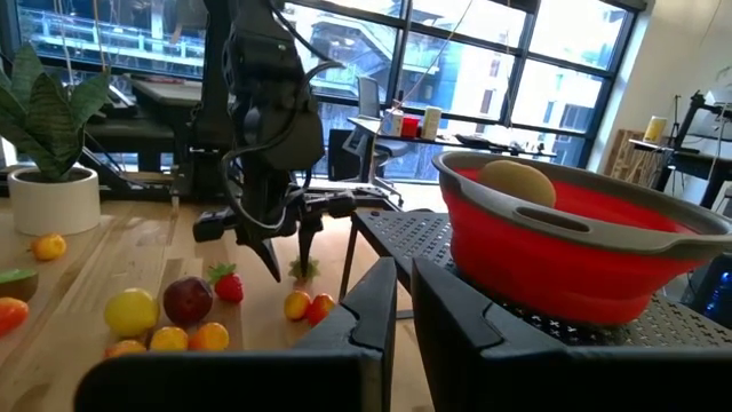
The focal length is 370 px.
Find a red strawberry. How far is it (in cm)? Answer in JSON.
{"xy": [224, 278], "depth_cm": 42.7}
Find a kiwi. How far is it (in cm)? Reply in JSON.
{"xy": [511, 177], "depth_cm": 29.5}
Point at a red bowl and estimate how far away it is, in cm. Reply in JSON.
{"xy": [578, 259], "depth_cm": 18.9}
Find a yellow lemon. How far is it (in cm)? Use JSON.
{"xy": [130, 310], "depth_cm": 33.8}
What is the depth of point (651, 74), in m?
3.898
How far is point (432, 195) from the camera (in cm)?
365.6
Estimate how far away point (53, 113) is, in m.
0.456
